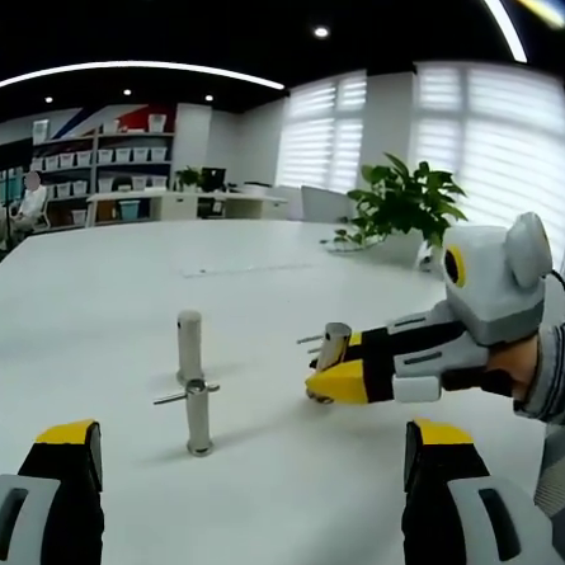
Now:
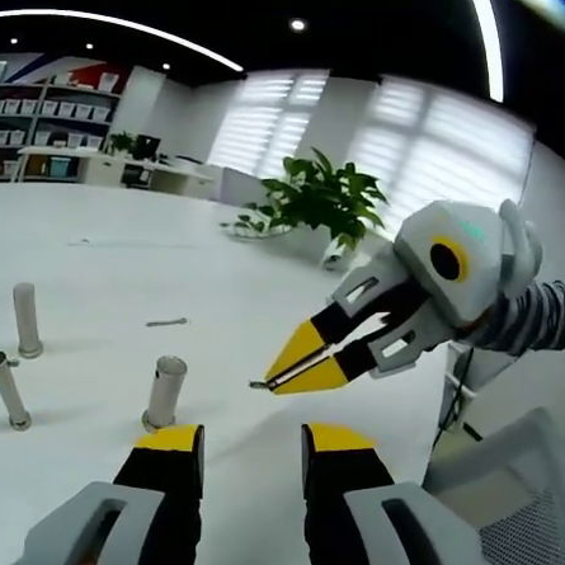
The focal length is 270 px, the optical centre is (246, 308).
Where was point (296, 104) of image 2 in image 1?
[345, 111]
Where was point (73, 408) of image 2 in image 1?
[251, 428]
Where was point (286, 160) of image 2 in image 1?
[363, 170]
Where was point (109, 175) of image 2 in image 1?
[184, 211]
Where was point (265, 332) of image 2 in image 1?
hidden
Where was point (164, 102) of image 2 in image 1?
[217, 132]
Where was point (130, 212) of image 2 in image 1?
[230, 241]
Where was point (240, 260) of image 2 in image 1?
[350, 274]
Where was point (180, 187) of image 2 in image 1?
[256, 212]
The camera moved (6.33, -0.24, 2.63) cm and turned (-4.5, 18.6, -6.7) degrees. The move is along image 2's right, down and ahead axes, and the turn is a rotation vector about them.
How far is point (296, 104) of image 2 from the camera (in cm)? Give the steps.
In image 1: (345, 111)
Lens distortion: too large to triangulate
Depth by eye ≈ 270.5 cm
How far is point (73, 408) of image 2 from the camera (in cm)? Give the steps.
In image 1: (251, 428)
Lens distortion: too large to triangulate
Depth by eye ≈ 16.4 cm
